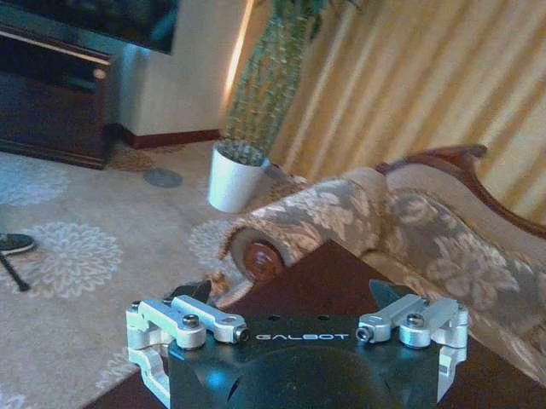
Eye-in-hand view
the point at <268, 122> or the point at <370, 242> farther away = the point at <268, 122>
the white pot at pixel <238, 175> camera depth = 1.89 m
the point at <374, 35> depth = 1.99 m
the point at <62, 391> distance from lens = 0.96 m
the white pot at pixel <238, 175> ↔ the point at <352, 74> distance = 0.99 m
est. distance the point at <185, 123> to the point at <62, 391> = 1.96 m
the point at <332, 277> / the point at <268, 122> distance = 1.59 m
